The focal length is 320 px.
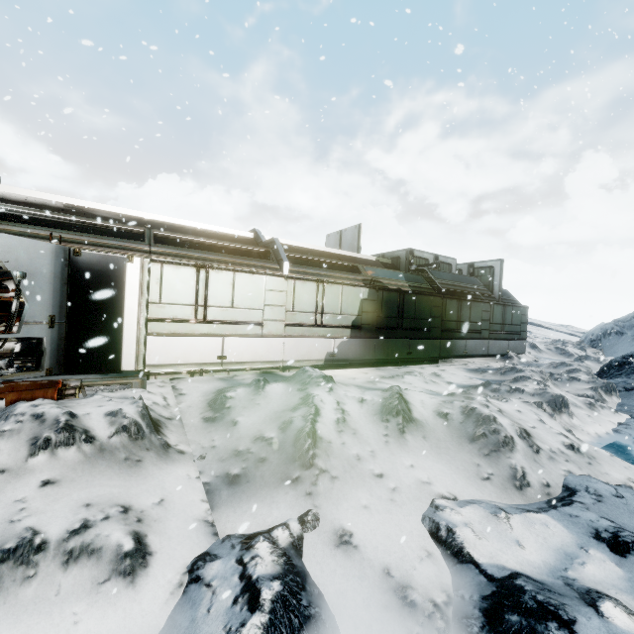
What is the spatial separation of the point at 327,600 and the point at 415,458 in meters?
2.87

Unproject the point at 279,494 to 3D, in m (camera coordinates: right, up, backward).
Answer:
(-0.51, -2.42, -4.31)

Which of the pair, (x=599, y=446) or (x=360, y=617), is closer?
(x=360, y=617)

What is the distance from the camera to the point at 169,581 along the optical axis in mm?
3035

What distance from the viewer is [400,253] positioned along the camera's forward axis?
50.2ft

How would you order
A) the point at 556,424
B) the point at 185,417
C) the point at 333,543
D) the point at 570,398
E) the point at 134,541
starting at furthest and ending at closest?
the point at 570,398 > the point at 556,424 > the point at 185,417 > the point at 333,543 > the point at 134,541

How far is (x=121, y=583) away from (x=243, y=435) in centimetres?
262

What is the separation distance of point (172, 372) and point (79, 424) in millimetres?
3606

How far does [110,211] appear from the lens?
947 centimetres

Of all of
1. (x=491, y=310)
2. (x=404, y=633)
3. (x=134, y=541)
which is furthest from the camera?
(x=491, y=310)

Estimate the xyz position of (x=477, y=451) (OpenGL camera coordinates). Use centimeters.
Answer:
(293, -244, -577)

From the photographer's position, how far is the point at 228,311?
8.52m

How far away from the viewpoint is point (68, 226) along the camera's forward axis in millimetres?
10766

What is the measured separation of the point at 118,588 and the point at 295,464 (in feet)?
7.92

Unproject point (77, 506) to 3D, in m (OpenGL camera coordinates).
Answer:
(-2.58, -2.05, -3.42)

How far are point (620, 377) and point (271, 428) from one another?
51.6 feet

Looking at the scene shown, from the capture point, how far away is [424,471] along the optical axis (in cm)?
516

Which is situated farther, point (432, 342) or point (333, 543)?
point (432, 342)

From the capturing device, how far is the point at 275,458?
16.0 ft

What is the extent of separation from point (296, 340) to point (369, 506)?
5.85m

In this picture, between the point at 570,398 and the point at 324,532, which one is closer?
the point at 324,532

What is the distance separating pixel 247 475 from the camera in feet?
15.1

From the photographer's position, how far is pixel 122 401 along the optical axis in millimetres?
5145
